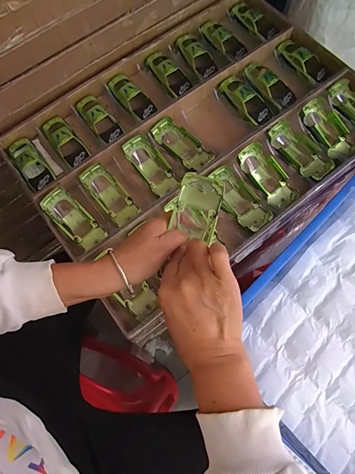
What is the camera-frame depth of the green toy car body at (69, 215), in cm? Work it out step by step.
Edges: (48, 193), (98, 244)
Actual size parallel to the image plane ~ 12.9 cm
Size in the image = sqrt((98 - 48)**2 + (244 - 193)**2) = 71 px
Focal length ~ 310 px
Depth = focal length * actual size / size in the image = 310 * 12.9 / 71 = 56.3 cm
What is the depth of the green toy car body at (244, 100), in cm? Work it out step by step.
Edges: (224, 79), (266, 121)
Actual size parallel to the image plane ~ 11.9 cm
Size in the image = sqrt((266 - 224)**2 + (121 - 79)**2) = 59 px
Depth = focal length * actual size / size in the image = 310 * 11.9 / 59 = 62.5 cm
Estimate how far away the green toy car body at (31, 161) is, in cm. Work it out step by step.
Edges: (14, 142), (45, 186)
Actual size parallel to the image plane ~ 10.4 cm
Size in the image = sqrt((45 - 14)**2 + (186 - 142)**2) = 54 px
Depth = focal length * actual size / size in the image = 310 * 10.4 / 54 = 59.7 cm
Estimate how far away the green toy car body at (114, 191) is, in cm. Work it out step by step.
Edges: (88, 167), (131, 220)
Actual size parallel to the image plane ~ 12.5 cm
Size in the image = sqrt((131 - 88)**2 + (220 - 167)**2) = 68 px
Depth = focal length * actual size / size in the image = 310 * 12.5 / 68 = 57.0 cm
